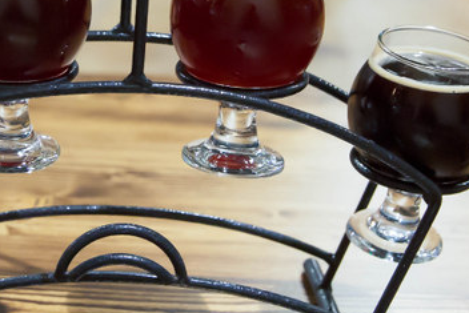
> length the glass foot at x=232, y=159 please
(in cm)
Physically, the glass foot at x=232, y=159 is about 4.6 cm in length.
> Estimate, in the real 3D scene, the distance from the stemmed tasting glass at x=12, y=29 to the glass foot at x=232, y=159. (in cm)
The direct distance between the stemmed tasting glass at x=12, y=29 and the glass foot at x=232, y=159 works out to 11.3 cm.
> Estimate the camera's range to the glass foot at x=232, y=159. (in cm)
The z-distance from the camera to the glass foot at x=232, y=159 is 58.4 cm.
